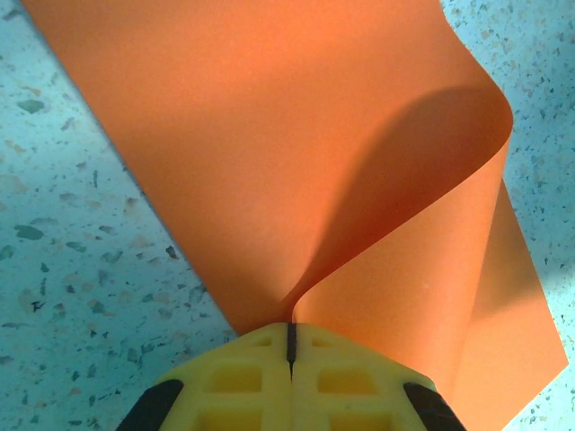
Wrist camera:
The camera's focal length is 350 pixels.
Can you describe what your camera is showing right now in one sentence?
My yellow gripper is at the edge of an orange sheet of paper that is partly curled over on a pale blue, speckled surface.
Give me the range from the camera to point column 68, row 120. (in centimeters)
7cm
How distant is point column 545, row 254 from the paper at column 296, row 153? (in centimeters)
10cm
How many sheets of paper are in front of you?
Just one sheet.
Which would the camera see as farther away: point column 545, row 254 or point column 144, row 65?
point column 545, row 254
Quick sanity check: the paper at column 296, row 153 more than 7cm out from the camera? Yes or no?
yes
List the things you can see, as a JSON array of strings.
["orange sheet of paper", "speckled light blue surface", "yellow gripper fingers with black parts"]
